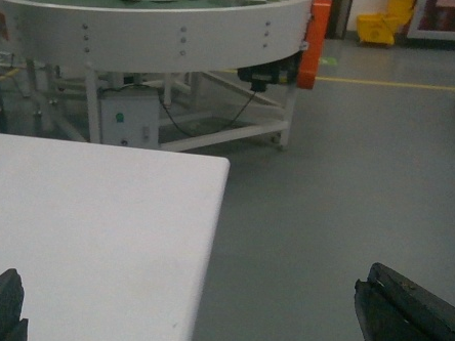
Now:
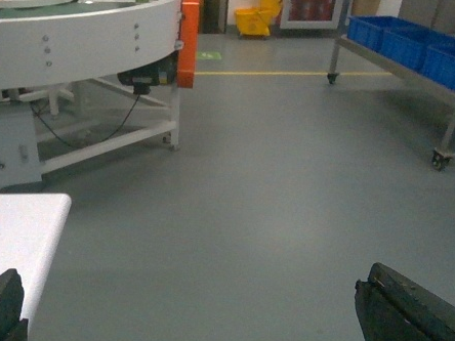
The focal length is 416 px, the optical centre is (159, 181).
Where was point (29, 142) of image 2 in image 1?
[152, 125]
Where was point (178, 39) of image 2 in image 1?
[304, 40]
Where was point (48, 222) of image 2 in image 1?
[214, 178]
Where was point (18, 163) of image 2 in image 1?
[140, 142]
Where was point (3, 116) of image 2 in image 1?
[133, 97]
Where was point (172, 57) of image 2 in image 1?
[295, 57]
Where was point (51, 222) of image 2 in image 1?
[216, 178]
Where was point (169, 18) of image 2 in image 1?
[299, 18]
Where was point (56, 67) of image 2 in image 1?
[189, 56]
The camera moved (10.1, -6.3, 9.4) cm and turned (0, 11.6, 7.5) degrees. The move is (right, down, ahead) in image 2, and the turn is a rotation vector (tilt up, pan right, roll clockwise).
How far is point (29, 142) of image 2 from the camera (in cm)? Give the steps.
In image 1: (152, 125)
Lens distortion: small
With the camera's turn undone = (152, 125) rotated by (0, -11.6, -7.5) degrees = (59, 131)
Parallax in x = 59 - 29 = 30 px
Pixels from centre = 59 - 159 = -100 px
Depth = (focal length × move right - pixels from centre × move ahead) / parallax = (416 × 10.1 - (-100) × 9.4) / 30 = (4201.6 - (-940)) / 30 = 5141.6 / 30 = 171.4 cm
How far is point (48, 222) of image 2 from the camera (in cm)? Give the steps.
In image 1: (214, 178)
Lens distortion: small
With the camera's turn undone = (214, 178) rotated by (0, -11.6, -7.5) degrees = (129, 176)
Parallax in x = 129 - 48 = 81 px
Pixels from centre = 129 - 159 = -30 px
Depth = (focal length × move right - pixels from centre × move ahead) / parallax = (416 × 10.1 - (-30) × 9.4) / 81 = (4201.6 - (-282)) / 81 = 4483.6 / 81 = 55.4 cm
